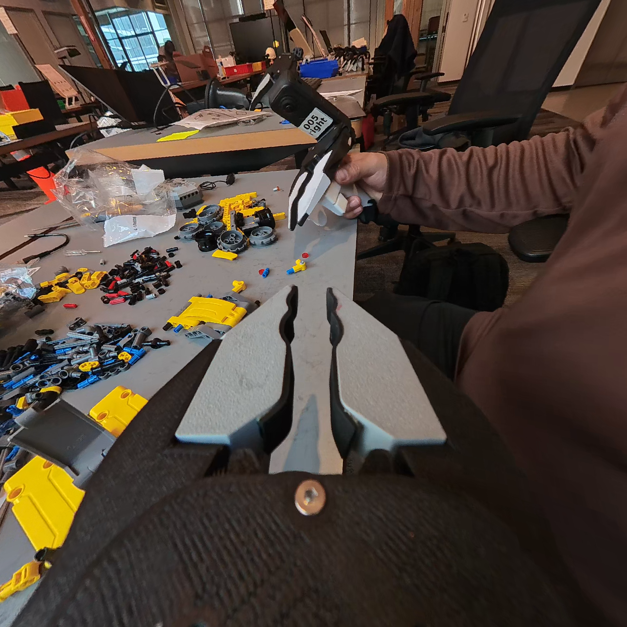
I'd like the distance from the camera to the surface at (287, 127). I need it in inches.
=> The camera is 22.5 inches from the surface at (287, 127).
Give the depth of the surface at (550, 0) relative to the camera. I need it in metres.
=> Roughly 0.738 metres.
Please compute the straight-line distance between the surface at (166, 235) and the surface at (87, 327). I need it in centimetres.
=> Somewhere around 21.4 centimetres.
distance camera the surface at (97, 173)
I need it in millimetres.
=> I'd estimate 438 millimetres.
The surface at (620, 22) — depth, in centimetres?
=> The surface at (620, 22) sits about 353.0 centimetres away.
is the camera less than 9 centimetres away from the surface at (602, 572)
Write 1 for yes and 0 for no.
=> 0
